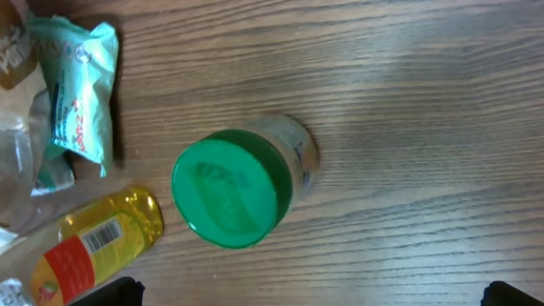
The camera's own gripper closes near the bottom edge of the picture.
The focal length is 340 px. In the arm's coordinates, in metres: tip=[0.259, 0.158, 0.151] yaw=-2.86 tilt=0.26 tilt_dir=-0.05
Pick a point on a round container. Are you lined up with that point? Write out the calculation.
Round container: at (244, 170)
Where the gripper would land: (376, 148)
Error right in the image ≈ -0.060 m
Error up in the image ≈ 0.006 m, ignoring height (the point only appears below the landing spot because of the viewpoint)
Image right, in the arm's axes = (cos(yaw), sin(yaw)) = (cos(-2.86), sin(-2.86)) = (-0.961, -0.278)
Image up, in the arm's axes = (-sin(yaw), cos(yaw)) = (0.278, -0.961)
Move = error right × image right + error up × image up = -0.060 × (-0.961, -0.278) + 0.006 × (0.278, -0.961) = (0.059, 0.011) m
New position = tip + move = (0.259, 0.158) + (0.059, 0.011) = (0.318, 0.169) m
Distance to move = √(0.059² + 0.011²) = 0.060 m
Lined up (within 0.02 m)? 0.060 ≥ 0.02, so no
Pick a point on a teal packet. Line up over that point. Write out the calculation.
Teal packet: at (76, 52)
Where the gripper would land: (376, 148)
Error right in the image ≈ -0.223 m
Error up in the image ≈ 0.064 m
Image right, in the arm's axes = (cos(yaw), sin(yaw)) = (cos(-2.86), sin(-2.86)) = (-0.961, -0.278)
Image up, in the arm's axes = (-sin(yaw), cos(yaw)) = (0.278, -0.961)
Move = error right × image right + error up × image up = -0.223 × (-0.961, -0.278) + 0.064 × (0.278, -0.961) = (0.232, 0.000) m
New position = tip + move = (0.259, 0.158) + (0.232, 0.000) = (0.491, 0.158) m
Distance to move = √(0.232² + 0.000²) = 0.232 m
Lined up to begin with (within 0.02 m)? 0.232 ≥ 0.02, so no
